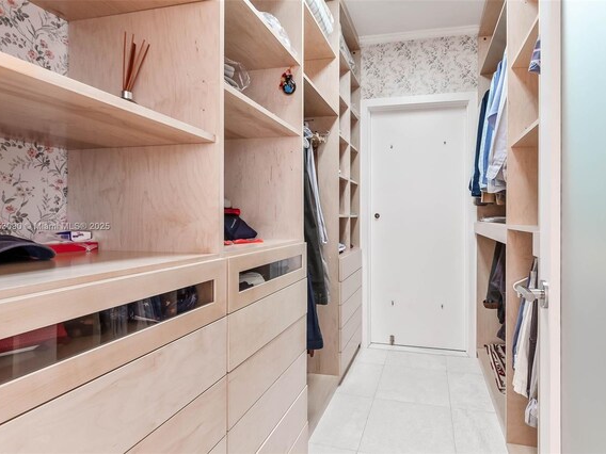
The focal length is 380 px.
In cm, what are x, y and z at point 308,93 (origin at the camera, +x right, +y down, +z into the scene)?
(3, -67, 189)

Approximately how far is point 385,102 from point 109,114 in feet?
8.56

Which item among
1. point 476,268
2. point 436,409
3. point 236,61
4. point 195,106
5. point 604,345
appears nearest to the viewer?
point 604,345

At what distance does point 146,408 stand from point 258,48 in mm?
1169

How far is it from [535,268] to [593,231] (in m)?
0.81

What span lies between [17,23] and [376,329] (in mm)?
2950

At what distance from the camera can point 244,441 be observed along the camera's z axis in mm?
1064

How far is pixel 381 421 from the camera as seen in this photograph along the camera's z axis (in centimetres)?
197

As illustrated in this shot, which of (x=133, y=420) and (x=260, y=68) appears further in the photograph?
(x=260, y=68)

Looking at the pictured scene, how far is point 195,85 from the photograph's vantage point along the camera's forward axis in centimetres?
98

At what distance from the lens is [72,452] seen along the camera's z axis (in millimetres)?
569

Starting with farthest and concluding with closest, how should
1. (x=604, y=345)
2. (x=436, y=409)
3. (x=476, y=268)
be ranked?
1. (x=476, y=268)
2. (x=436, y=409)
3. (x=604, y=345)

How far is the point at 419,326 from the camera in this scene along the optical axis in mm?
3082

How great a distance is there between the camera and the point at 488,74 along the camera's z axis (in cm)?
279

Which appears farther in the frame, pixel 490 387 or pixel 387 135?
pixel 387 135

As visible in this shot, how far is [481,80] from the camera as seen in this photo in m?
2.78

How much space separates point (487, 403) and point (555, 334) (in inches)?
60.6

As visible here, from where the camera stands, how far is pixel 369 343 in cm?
315

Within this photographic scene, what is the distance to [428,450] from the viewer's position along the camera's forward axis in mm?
1721

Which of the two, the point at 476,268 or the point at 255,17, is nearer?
the point at 255,17

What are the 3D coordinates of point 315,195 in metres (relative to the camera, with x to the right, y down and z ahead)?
(0.06, -0.16, 1.89)

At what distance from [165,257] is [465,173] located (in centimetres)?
264

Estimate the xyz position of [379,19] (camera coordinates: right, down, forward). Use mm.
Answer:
(559, -1514, 2734)
